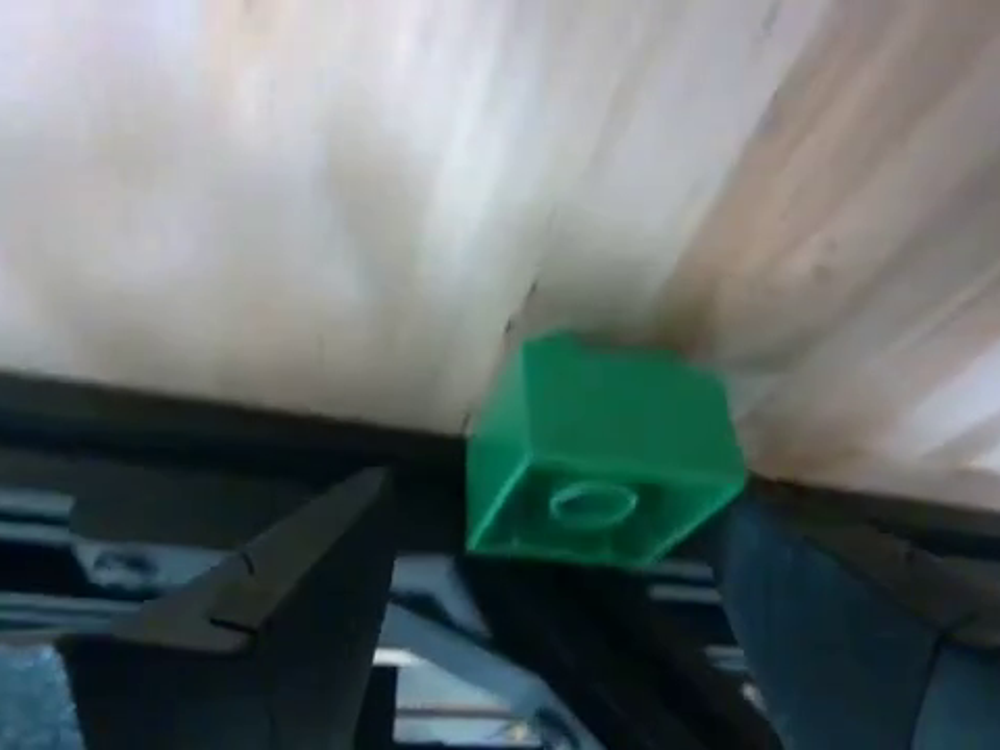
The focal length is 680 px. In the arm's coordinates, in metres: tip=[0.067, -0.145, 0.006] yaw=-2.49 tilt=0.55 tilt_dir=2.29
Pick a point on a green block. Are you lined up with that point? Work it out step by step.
Green block: at (603, 453)
Spot straight below the gripper: (545, 500)
Error right in the image ≈ 0.005 m
Error up in the image ≈ 0.025 m
Image right, in the arm's axes = (cos(yaw), sin(yaw)) = (cos(-2.49), sin(-2.49)) = (-0.795, -0.606)
Image up, in the arm's axes = (-sin(yaw), cos(yaw)) = (0.606, -0.795)
Move = error right × image right + error up × image up = 0.005 × (-0.795, -0.606) + 0.025 × (0.606, -0.795) = (0.011, -0.023) m
Goal = tip + move = (0.067, -0.145) + (0.011, -0.023) = (0.078, -0.168) m
Length of the move = √(0.011² + (-0.023)²) = 0.025 m
Lined up (within 0.02 m)? 0.025 ≥ 0.02, so no
